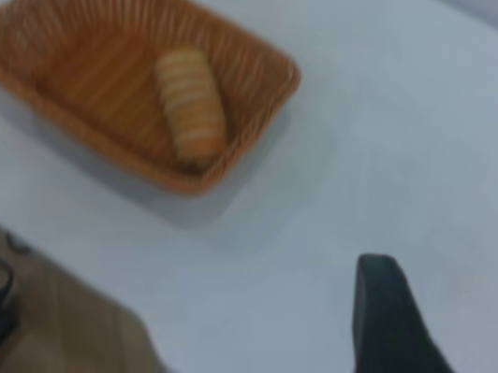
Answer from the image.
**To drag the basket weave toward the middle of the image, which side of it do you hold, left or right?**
right

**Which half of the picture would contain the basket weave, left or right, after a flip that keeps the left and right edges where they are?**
left

